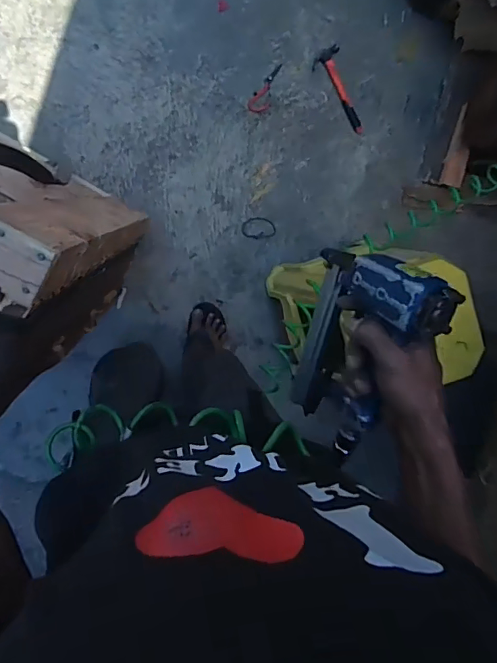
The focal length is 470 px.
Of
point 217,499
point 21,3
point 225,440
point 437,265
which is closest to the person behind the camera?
point 217,499

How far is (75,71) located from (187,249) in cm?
57.1

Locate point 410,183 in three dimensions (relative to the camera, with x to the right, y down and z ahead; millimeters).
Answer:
(486, -449, 1435)

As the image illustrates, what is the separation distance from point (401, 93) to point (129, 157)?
82.3cm

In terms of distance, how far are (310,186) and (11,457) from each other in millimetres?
1151

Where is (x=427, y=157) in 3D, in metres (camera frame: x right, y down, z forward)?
(0.535, -0.527, 1.433)

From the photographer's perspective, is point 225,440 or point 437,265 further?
point 437,265

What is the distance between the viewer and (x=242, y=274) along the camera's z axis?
4.500 feet

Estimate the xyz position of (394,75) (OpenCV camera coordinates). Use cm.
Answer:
(43.0, -75.9, 137.6)

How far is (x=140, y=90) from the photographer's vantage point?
4.114 ft

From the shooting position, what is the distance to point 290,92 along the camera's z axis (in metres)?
1.34

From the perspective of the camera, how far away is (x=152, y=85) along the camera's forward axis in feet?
4.13

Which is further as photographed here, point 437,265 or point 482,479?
point 482,479

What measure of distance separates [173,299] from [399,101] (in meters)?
0.89

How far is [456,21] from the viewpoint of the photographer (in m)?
1.28

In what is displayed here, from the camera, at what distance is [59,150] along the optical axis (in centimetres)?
122.0

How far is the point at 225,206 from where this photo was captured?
1.35 m

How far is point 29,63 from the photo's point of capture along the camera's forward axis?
1.18 metres

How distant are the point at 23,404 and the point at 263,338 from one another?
70.7cm

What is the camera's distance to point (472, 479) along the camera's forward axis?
1.19 m

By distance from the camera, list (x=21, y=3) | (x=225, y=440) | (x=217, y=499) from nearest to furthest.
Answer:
1. (x=217, y=499)
2. (x=225, y=440)
3. (x=21, y=3)

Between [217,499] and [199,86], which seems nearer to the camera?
[217,499]

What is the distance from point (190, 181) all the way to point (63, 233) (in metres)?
0.78
